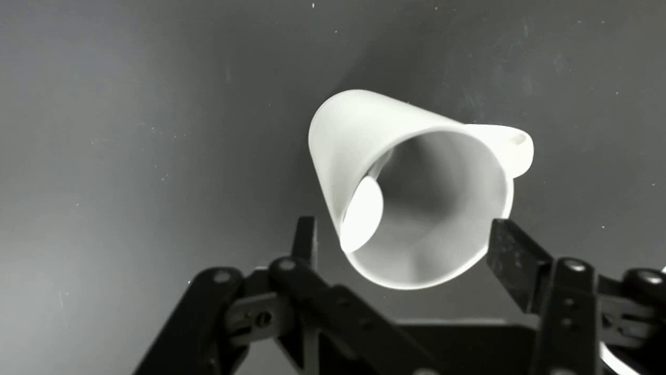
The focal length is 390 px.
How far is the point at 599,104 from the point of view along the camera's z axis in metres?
0.334

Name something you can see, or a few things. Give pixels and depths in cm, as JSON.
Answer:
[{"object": "slender white spoon", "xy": [363, 213], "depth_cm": 17.5}]

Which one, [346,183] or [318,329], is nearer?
[318,329]

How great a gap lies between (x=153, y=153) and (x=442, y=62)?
8.47 inches

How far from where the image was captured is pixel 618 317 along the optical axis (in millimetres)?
113

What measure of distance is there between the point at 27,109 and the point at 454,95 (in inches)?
11.33

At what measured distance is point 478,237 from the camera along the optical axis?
0.199 metres

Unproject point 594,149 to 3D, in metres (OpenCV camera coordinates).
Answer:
(0.238, -0.034, 0.353)

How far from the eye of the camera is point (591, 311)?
0.091m

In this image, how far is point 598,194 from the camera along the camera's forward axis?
1.236ft

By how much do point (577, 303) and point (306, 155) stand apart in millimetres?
219

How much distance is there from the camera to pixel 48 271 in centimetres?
28.2

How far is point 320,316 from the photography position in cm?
8.9

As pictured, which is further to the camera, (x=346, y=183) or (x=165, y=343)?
(x=346, y=183)

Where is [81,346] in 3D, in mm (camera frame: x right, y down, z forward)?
(-203, 128, 312)

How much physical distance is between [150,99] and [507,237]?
224 mm

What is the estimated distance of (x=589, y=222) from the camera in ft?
1.277

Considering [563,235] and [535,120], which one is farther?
[563,235]
